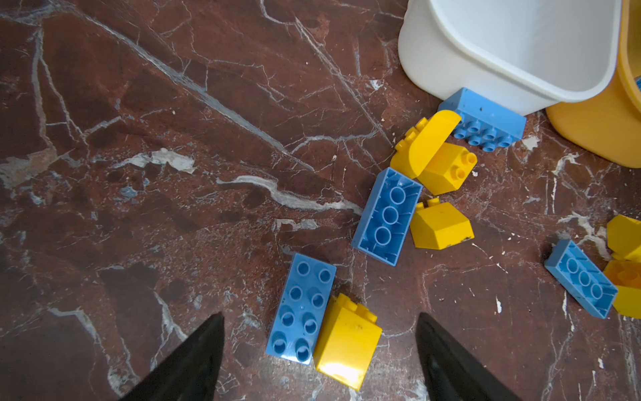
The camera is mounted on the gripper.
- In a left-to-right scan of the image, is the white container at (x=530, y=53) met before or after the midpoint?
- After.
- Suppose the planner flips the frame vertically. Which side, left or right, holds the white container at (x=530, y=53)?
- Right.
